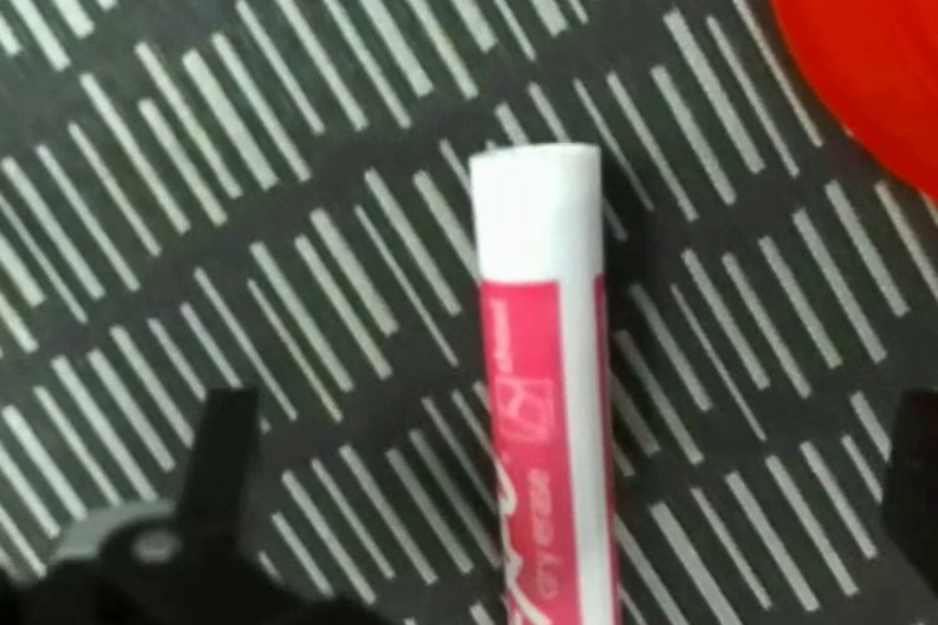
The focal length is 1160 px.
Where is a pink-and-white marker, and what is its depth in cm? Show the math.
Position in the image: (537, 184)
Opposite edges: (493, 422), (608, 418)
Span in the image = √((608 − 493)² + (422 − 418)²) = 115 px
Actual span ≈ 1.7 cm
Distance = focal length × actual span ÷ span in the image = 1160 × 1.7 ÷ 115 = 17.1 cm
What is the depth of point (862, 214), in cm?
17.5
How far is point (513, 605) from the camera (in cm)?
17.7
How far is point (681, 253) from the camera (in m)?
0.18
